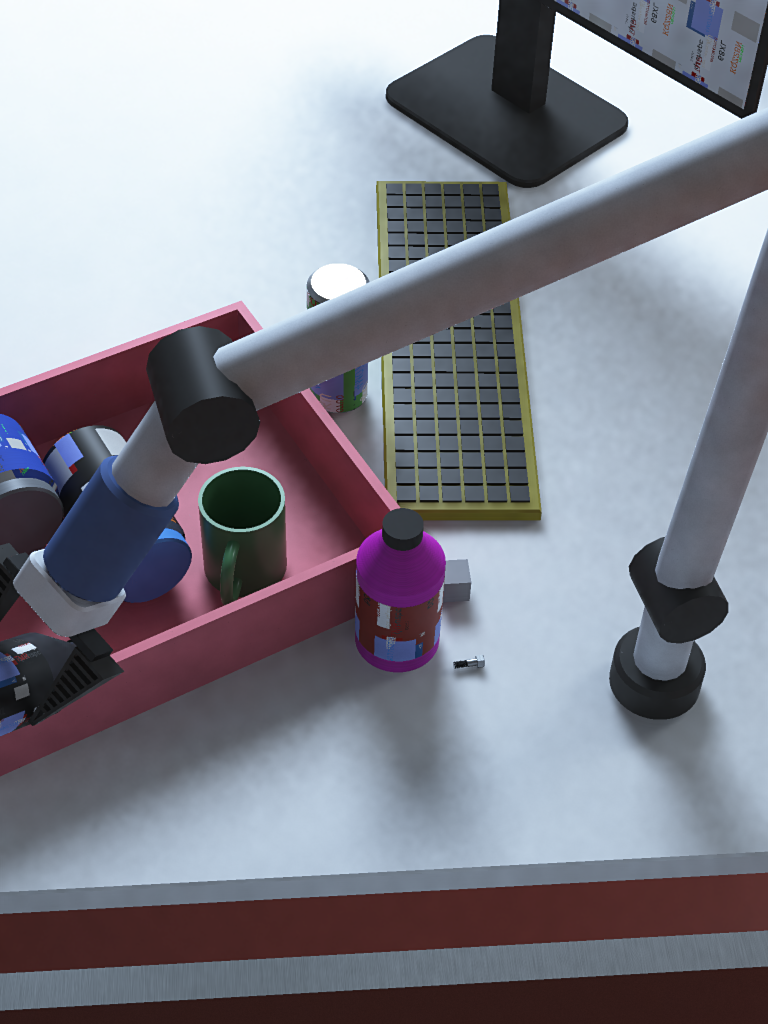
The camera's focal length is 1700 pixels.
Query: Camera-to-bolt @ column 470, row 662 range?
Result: 1.32 m
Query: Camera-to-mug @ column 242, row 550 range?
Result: 1.32 m
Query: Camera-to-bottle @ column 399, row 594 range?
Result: 1.25 m
